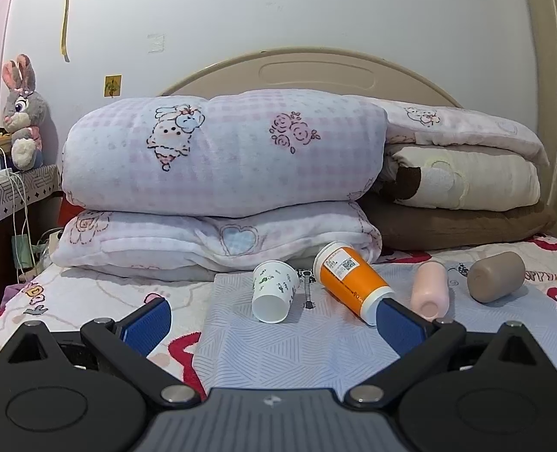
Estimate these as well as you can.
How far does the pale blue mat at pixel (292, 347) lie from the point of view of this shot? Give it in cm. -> 39.6 cm
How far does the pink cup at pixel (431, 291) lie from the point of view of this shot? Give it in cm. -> 41.7 cm
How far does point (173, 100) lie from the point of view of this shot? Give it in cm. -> 60.1 cm
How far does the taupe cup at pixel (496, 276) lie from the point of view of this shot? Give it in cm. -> 43.1 cm
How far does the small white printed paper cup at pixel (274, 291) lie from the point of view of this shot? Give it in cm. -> 44.0 cm
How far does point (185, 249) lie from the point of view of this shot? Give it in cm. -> 55.8 cm
